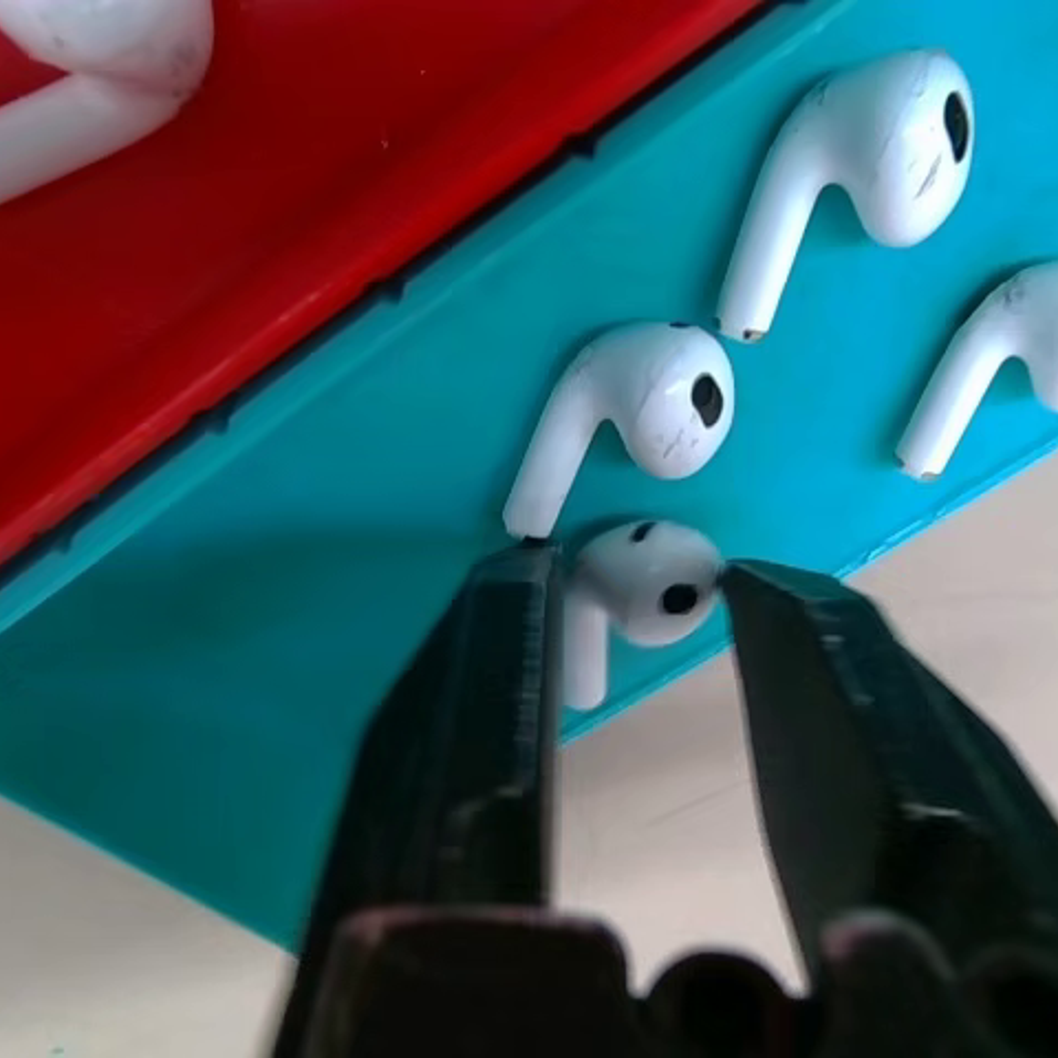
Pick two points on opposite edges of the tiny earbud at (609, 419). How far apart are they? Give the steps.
Real span ~ 2.4 cm
Endpoints: (526, 455), (728, 368)
Apparent span = sqrt((728 - 526)**2 + (455 - 368)**2) = 220 px
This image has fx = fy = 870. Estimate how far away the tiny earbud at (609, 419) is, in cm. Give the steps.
Depth = focal length * real span / apparent span = 870 * 2.4 / 220 = 9.5 cm
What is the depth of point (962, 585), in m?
0.127
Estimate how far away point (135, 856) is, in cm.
8.2
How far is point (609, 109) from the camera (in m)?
0.066
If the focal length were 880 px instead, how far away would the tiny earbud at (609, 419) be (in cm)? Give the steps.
Depth = focal length * real span / apparent span = 880 * 2.4 / 220 = 9.6 cm
